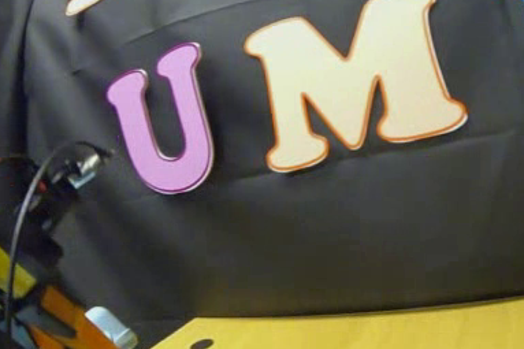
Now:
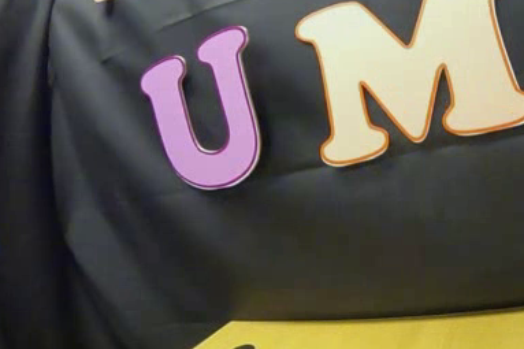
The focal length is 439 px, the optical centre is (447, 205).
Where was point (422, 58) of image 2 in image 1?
[358, 69]
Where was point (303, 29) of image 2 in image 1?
[251, 44]
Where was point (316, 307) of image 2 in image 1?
[269, 304]
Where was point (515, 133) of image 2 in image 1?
[445, 139]
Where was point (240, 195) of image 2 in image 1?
[196, 199]
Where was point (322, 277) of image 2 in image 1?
[272, 276]
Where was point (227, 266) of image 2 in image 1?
[187, 266]
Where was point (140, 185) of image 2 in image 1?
[108, 190]
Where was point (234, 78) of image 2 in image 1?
[189, 91]
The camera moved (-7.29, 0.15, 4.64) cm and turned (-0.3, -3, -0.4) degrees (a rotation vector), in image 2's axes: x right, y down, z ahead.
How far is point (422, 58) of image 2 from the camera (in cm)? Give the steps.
Match in image 1: (358, 69)
Lens distortion: too large to triangulate
Depth by eye ≈ 67.6 cm
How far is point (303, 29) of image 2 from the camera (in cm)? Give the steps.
Match in image 1: (251, 44)
Lens distortion: too large to triangulate
Depth by eye ≈ 68.6 cm
